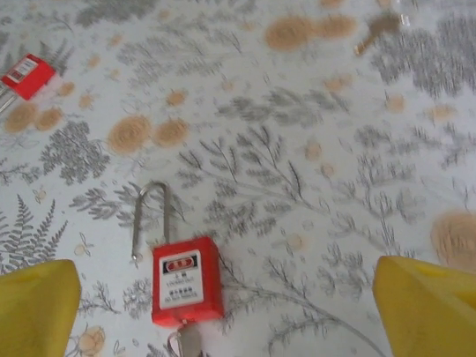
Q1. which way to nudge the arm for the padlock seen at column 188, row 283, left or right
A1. Left

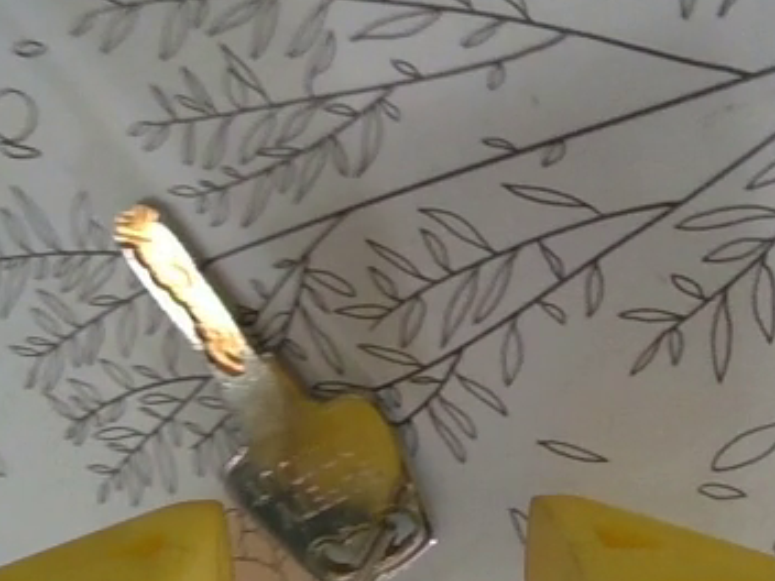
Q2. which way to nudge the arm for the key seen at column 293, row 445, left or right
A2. Left

